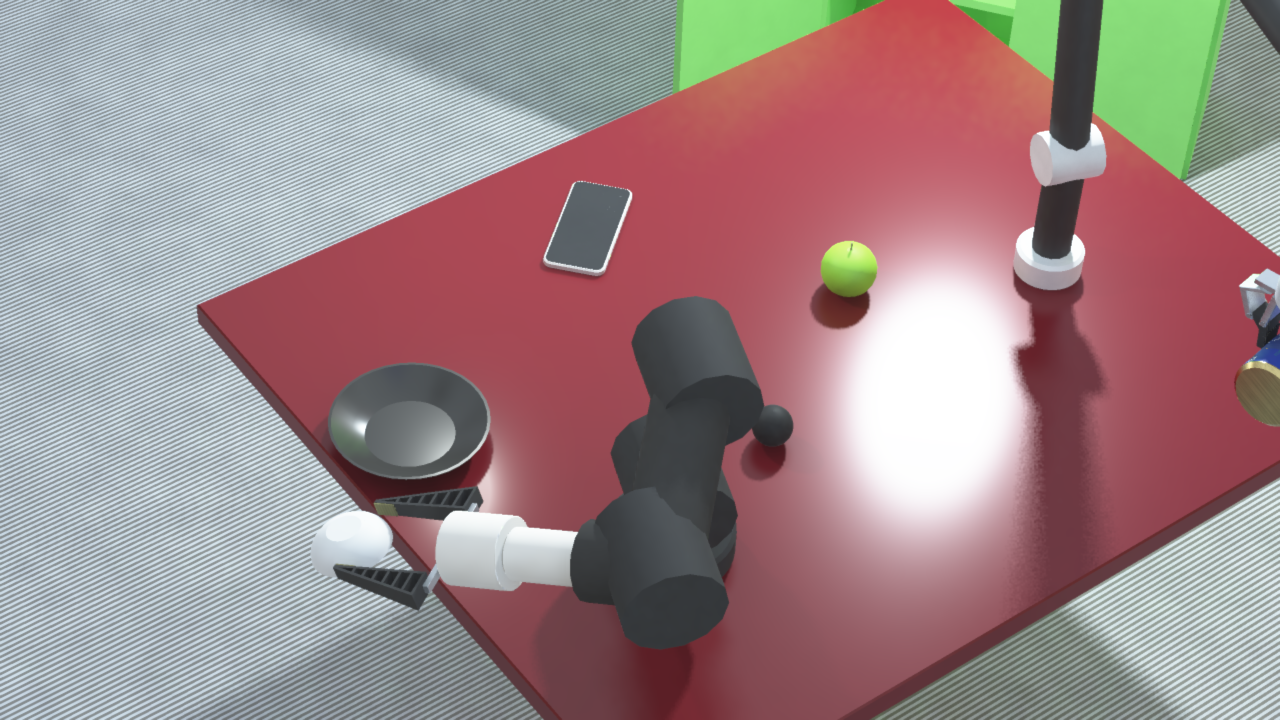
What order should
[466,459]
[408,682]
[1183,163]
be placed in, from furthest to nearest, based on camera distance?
[1183,163] → [408,682] → [466,459]

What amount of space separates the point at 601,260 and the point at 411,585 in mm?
600

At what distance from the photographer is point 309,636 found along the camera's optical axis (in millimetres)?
3383

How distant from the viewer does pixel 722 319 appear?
2.510 m

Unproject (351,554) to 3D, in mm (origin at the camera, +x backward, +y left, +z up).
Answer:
(-2528, 268, -181)

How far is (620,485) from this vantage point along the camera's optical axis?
8.975 ft

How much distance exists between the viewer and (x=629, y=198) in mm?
3034

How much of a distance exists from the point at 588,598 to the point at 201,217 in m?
1.672

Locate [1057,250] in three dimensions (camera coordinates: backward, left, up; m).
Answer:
(-2.935, -0.450, 0.118)

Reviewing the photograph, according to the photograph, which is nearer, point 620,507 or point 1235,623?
point 620,507

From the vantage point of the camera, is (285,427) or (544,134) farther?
(544,134)

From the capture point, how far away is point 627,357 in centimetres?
286.6

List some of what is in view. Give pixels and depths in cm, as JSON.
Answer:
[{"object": "phone", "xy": [588, 228], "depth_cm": 299.6}, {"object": "ball", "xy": [773, 426], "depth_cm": 275.0}]

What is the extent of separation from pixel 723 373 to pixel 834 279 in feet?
1.614

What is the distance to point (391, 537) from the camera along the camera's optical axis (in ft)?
8.383

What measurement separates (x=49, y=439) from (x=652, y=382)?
1.376 m

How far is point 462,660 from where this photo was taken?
336.3cm

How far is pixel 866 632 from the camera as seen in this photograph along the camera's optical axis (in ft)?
8.560
